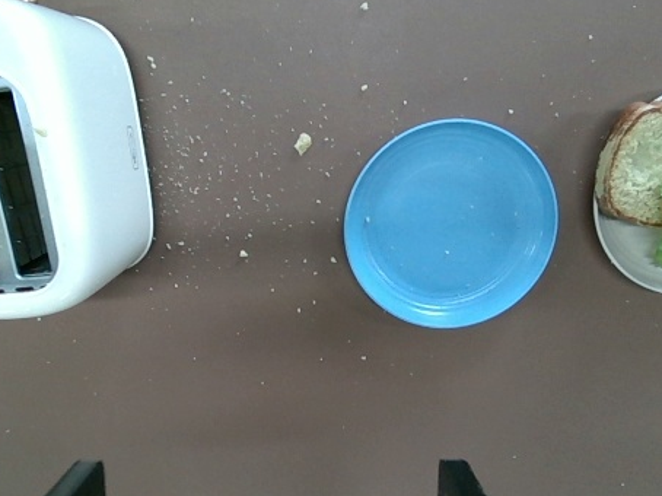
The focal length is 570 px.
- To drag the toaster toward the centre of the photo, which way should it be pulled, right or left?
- Right
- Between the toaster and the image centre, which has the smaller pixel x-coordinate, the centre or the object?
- The object
